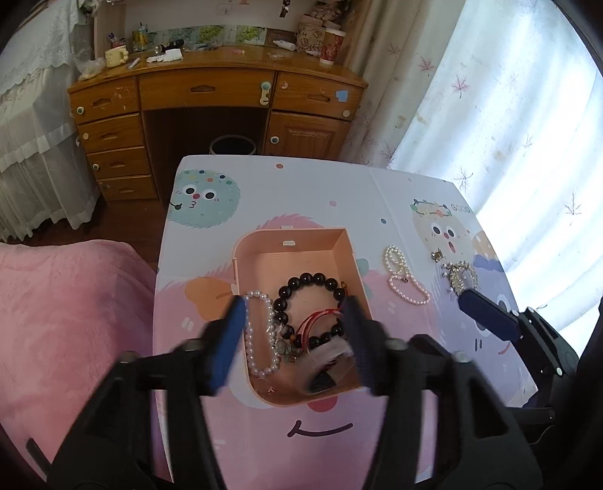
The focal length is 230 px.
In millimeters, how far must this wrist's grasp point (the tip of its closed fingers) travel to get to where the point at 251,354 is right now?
123

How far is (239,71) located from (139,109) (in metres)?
0.404

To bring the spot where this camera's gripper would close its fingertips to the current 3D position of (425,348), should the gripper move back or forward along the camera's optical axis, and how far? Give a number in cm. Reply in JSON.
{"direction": "back", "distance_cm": 4.5}

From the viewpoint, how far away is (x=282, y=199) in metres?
0.350

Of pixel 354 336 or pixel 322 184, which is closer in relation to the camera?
pixel 354 336

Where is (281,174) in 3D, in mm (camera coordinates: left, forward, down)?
(24, 383, -105)

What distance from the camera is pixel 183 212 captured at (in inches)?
11.70

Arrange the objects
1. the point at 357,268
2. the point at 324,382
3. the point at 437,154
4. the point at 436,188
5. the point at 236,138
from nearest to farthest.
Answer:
the point at 324,382, the point at 357,268, the point at 436,188, the point at 437,154, the point at 236,138

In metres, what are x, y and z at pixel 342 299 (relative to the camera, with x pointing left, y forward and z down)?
(-0.054, 0.261, 0.073)

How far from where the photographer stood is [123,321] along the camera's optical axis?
0.352 m

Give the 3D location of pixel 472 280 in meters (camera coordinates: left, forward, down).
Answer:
(-0.317, 0.323, 0.078)

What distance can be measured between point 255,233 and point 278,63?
2.403 ft

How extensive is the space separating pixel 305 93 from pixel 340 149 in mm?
324

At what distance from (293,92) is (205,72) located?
0.323 meters

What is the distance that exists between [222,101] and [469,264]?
869 millimetres

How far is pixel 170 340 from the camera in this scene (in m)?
0.202

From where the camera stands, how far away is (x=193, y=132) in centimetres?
99.2

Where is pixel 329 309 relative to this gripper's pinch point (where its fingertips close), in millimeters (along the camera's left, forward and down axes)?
(-39, 121, 48)

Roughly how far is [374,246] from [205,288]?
24.2 centimetres

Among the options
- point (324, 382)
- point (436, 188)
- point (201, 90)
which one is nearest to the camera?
point (324, 382)

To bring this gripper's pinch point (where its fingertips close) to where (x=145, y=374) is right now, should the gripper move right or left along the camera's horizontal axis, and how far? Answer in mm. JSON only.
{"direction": "left", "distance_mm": 55}

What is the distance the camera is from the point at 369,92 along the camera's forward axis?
2.431ft

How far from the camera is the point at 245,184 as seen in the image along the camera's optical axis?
13.87 inches

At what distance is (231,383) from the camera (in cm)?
19.2

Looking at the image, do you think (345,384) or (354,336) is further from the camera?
(345,384)

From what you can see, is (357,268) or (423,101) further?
(423,101)

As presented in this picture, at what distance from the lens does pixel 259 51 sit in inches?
29.94
